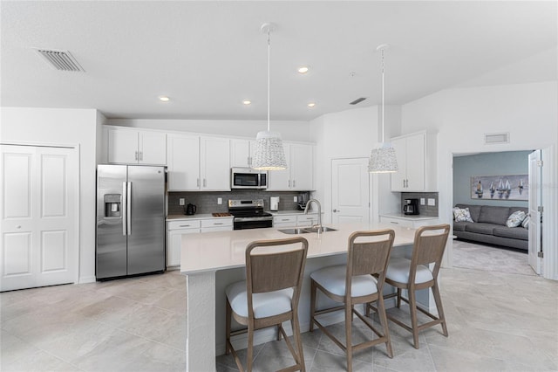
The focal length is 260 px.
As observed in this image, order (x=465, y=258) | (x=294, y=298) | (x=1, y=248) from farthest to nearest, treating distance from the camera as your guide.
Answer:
(x=465, y=258)
(x=1, y=248)
(x=294, y=298)

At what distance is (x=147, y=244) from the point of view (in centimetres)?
386

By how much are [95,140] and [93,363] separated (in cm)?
295

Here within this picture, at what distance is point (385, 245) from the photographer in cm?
192

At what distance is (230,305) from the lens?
6.00ft

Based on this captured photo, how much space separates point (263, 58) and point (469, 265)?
4.58 m

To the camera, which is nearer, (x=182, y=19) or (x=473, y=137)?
(x=182, y=19)

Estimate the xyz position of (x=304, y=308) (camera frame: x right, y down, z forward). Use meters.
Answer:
(0.24, 1.14, 2.40)

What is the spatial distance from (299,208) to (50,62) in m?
4.21

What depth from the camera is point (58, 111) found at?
361cm

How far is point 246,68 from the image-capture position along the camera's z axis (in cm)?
282

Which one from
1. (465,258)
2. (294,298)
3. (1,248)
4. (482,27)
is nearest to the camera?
(294,298)

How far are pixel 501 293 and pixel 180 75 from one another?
470 centimetres

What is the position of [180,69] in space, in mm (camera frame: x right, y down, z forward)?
(-1068, -1256, 2779)

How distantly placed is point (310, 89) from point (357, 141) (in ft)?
5.04

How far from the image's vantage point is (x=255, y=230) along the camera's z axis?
2.80m

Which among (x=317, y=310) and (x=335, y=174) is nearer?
(x=317, y=310)

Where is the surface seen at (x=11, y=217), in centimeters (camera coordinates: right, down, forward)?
(-354, 41, 341)

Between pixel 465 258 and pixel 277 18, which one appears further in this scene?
pixel 465 258

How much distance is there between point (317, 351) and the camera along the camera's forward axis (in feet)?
6.87

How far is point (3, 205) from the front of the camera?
3.37m

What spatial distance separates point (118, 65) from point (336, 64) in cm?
226

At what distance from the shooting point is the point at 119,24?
6.52 ft
